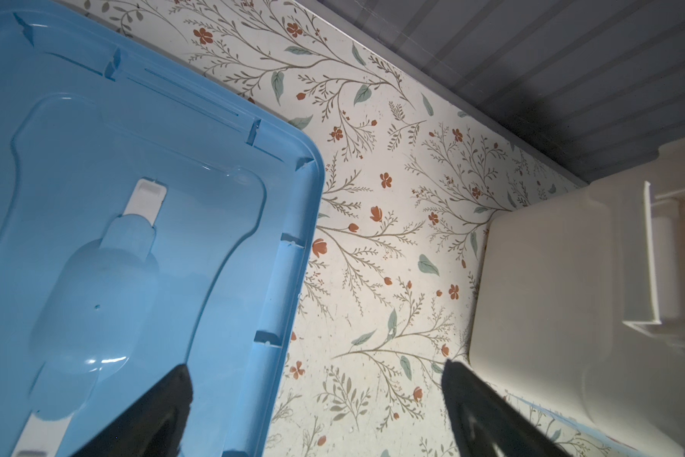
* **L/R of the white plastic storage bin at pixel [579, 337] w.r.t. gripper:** Right
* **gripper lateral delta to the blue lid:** Left by 0.141 m
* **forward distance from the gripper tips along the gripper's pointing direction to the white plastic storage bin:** 0.081 m
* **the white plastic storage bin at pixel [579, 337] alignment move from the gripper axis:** Right by 0.207 m, down by 0.074 m
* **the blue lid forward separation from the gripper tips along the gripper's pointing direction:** 0.067 m
